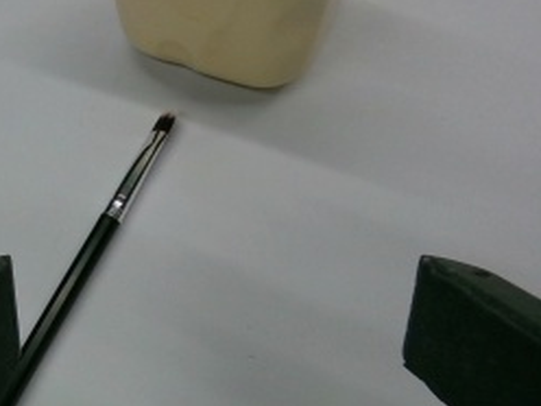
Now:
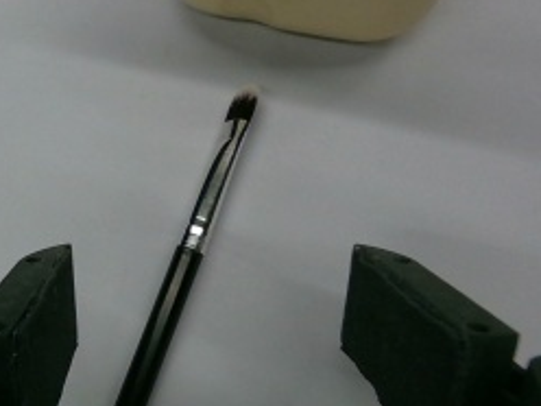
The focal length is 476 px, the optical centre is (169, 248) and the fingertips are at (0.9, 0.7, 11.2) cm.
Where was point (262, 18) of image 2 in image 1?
[187, 63]
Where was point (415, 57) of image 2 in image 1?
[297, 103]
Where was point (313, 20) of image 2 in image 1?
[221, 68]
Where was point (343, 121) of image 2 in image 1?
[238, 142]
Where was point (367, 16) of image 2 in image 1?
[257, 68]
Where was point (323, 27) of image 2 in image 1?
[229, 73]
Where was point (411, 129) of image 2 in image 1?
[286, 152]
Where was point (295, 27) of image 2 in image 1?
[211, 72]
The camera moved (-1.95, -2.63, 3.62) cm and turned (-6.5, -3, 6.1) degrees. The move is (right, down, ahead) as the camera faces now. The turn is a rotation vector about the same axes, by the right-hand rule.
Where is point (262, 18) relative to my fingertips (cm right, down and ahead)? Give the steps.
In image 1: (187, 63)
Lens distortion: small
Corrected for the turn = (187, 63) rotated by (6.5, 3, -6.1) degrees = (190, -5)
Parallax in x = 190 - 262 = -72 px
Pixels from centre = 190 - 169 = 21 px
Depth = (focal length · move right - pixels from centre · move ahead) / parallax = (476 · (-1.95) - 21 · 3.62) / (-72) = (-928.2 - 76.02) / (-72) = -1004.22 / (-72) = 13.9 cm
Right of the camera = (x - centre x) · depth / focal length = (262 - 169) · 13.9 / 476 = 2.7 cm
Down from the camera = (y - centre y) · depth / focal length = (18 - 248) · 13.9 / 476 = -6.7 cm
Offset = (right, down, depth) - fingertips = (2.7, -6.7, 13.9) - (0.9, 0.7, 11.2) = (1.8, -7.4, 2.7) cm
Between the fingers? no
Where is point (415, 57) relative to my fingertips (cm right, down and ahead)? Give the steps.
In image 1: (297, 103)
Lens distortion: small
Corrected for the turn = (297, 103) rotated by (6.5, 3, -6.1) degrees = (310, 24)
Parallax in x = 310 - 415 = -105 px
Pixels from centre = 310 - 169 = 141 px
Depth = (focal length · move right - pixels from centre · move ahead) / parallax = (476 · (-1.95) - 141 · 3.62) / (-105) = (-928.2 - 510.42) / (-105) = -1438.62 / (-105) = 13.7 cm
Right of the camera = (x - centre x) · depth / focal length = (415 - 169) · 13.7 / 476 = 7.1 cm
Down from the camera = (y - centre y) · depth / focal length = (57 - 248) · 13.7 / 476 = -5.5 cm
Offset = (right, down, depth) - fingertips = (7.1, -5.5, 13.7) - (0.9, 0.7, 11.2) = (6.2, -6.2, 2.5) cm
Between the fingers? no
